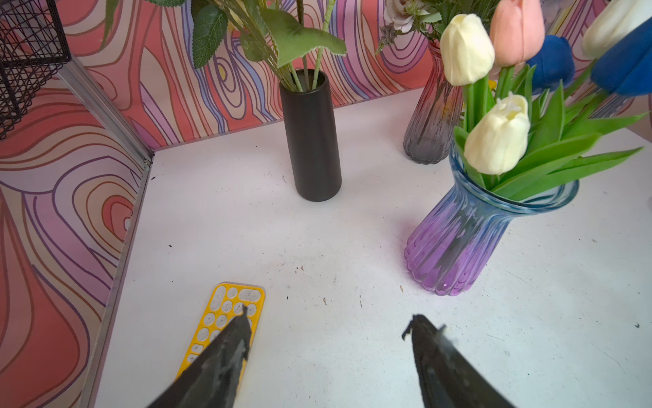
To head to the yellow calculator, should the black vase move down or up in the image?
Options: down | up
down
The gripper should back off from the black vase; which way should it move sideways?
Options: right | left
right
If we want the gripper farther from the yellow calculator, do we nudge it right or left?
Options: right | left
right
